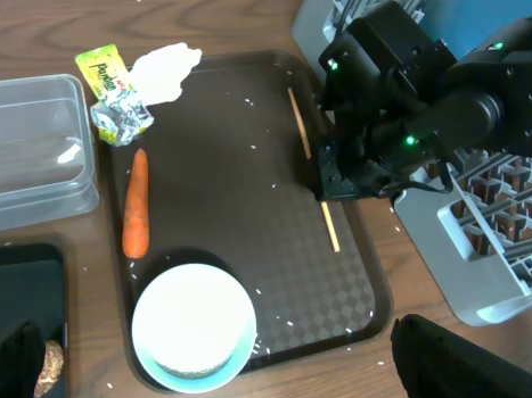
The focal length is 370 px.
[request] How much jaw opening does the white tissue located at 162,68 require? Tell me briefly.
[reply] Probably around 7 cm.
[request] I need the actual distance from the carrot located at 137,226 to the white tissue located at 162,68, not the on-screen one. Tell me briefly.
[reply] Around 22 cm, point to point.
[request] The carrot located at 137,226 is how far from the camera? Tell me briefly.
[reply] Roughly 41 cm.
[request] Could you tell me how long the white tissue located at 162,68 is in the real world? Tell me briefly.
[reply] 10 cm, roughly.
